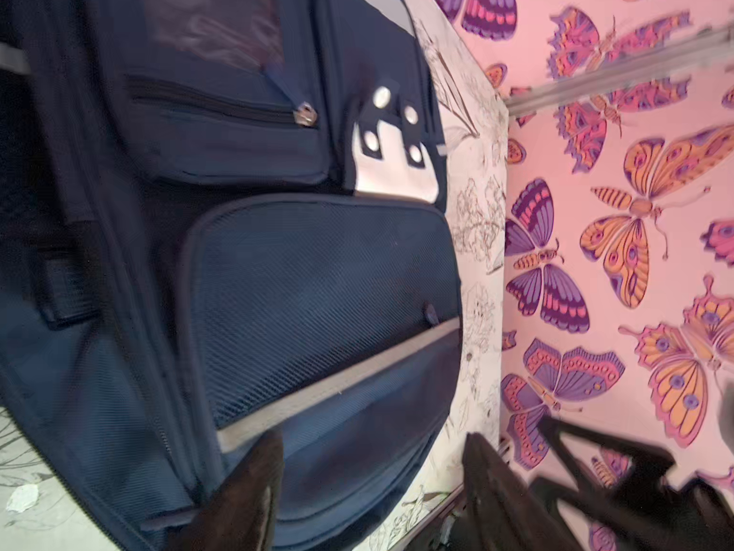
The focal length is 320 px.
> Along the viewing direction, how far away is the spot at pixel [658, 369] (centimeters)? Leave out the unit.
56.2
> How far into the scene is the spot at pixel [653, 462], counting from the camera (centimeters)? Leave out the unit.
21.7
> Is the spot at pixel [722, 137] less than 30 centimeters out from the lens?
no
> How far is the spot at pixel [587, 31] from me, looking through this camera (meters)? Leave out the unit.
0.544
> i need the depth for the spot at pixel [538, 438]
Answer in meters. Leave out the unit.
0.682
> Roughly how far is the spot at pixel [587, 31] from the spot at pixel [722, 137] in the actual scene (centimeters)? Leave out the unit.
28.4
